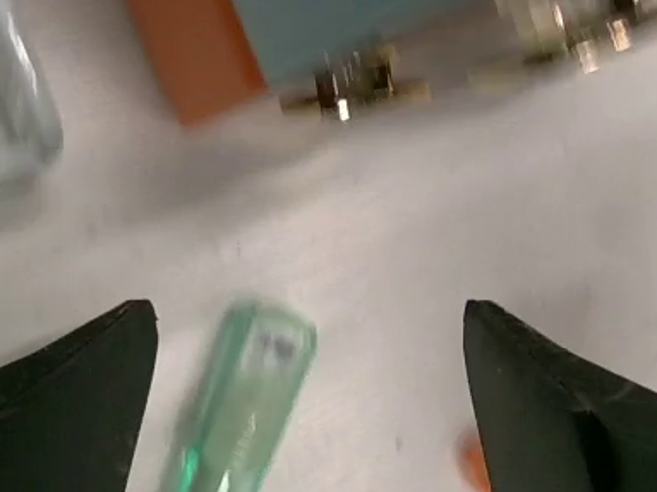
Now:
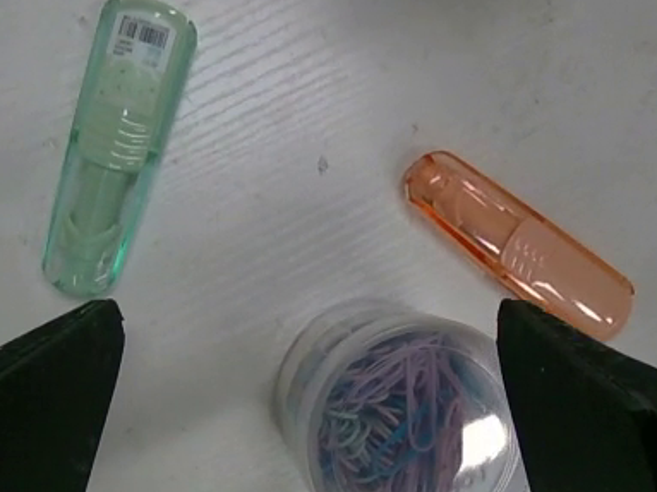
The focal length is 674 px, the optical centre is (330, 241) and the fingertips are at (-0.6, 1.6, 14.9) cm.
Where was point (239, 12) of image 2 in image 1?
[349, 313]
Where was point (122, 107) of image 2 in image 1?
[247, 416]
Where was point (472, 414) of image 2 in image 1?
out of view
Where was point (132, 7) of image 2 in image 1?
[266, 318]
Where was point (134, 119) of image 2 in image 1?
[256, 426]
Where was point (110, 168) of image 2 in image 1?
[230, 473]
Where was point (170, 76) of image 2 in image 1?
[292, 384]
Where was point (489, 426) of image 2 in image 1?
out of view
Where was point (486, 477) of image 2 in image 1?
out of view
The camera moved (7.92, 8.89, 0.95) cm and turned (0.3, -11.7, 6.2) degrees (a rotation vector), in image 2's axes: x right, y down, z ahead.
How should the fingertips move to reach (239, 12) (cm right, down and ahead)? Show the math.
Match in image 1: (349, 313)
Lens distortion: small
Corrected for the turn = (349, 313) rotated by (-0.3, 11.7, -6.2) degrees = (498, 309)
Disparity in y = 309 − 12 = 297 px
Pixels from centre = 309 − 241 = 68 px
Depth = (focal length × move down − pixels from centre × move ahead) ÷ disparity = (674 × 8.89 − 68 × 0.95) ÷ 297 = (5991.86 − 64.6) ÷ 297 = 5927.26 ÷ 297 = 20.0 cm
Right of the camera = (x − centre x) × depth ÷ focal length = (239 − 330) × 20.0 ÷ 674 = -2.7 cm
Down from the camera = (y − centre y) × depth ÷ focal length = (12 − 241) × 20.0 ÷ 674 = -6.8 cm
Offset = (right, down, depth) − fingertips = (-2.7, -6.8, 20.0) − (-0.6, 1.6, 14.9) = (-2.1, -8.4, 5.1) cm
Would closing now pinch that exact spot? no
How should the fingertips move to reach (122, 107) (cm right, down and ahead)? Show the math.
Match in image 1: (247, 416)
Lens distortion: small
Corrected for the turn = (247, 416) rotated by (-0.3, 11.7, -6.2) degrees = (404, 420)
Disparity in y = 420 − 107 = 313 px
Pixels from centre = 420 − 241 = 179 px
Depth = (focal length × move down − pixels from centre × move ahead) ÷ disparity = (674 × 8.89 − 179 × 0.95) ÷ 313 = (5991.86 − 170.05) ÷ 313 = 5821.81 ÷ 313 = 18.6 cm
Right of the camera = (x − centre x) × depth ÷ focal length = (122 − 330) × 18.6 ÷ 674 = -5.7 cm
Down from the camera = (y − centre y) × depth ÷ focal length = (107 − 241) × 18.6 ÷ 674 = -3.7 cm
Offset = (right, down, depth) − fingertips = (-5.7, -3.7, 18.6) − (-0.6, 1.6, 14.9) = (-5.1, -5.3, 3.7) cm
Would closing now pinch that exact spot? no
